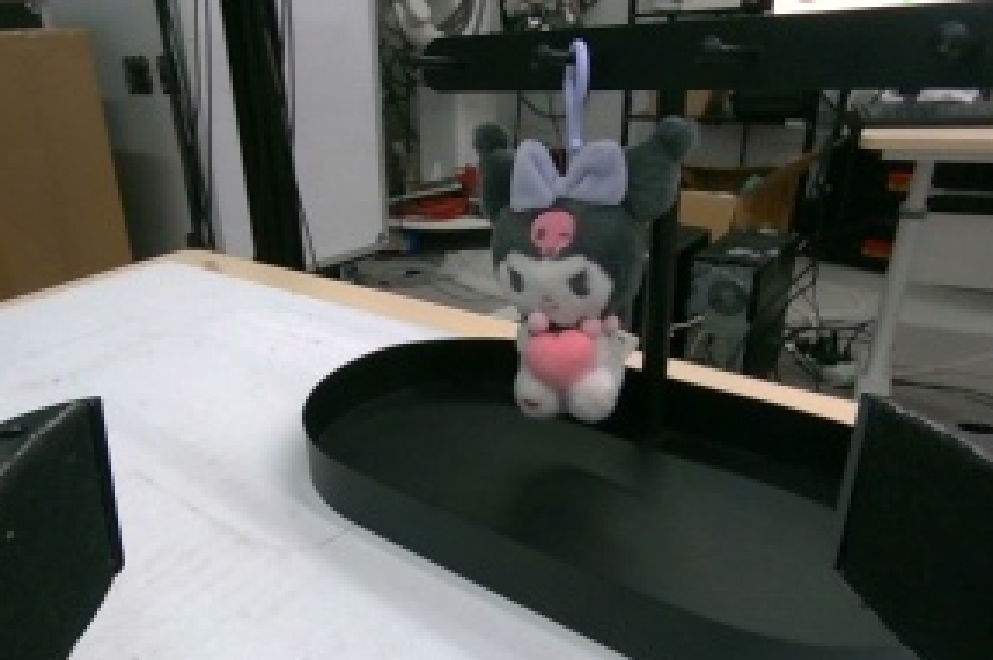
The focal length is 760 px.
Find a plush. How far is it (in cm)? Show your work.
Location: (574, 217)
Edges: (586, 143), (597, 417)
Size in pixels = sqrt((597 - 586)**2 + (417 - 143)**2) = 274 px
True size ~ 11.9 cm
Depth = focal length * true size / size in pixels = 760 * 11.9 / 274 = 33.0 cm
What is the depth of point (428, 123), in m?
3.207
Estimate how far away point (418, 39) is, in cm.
276.5
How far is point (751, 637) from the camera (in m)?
0.227
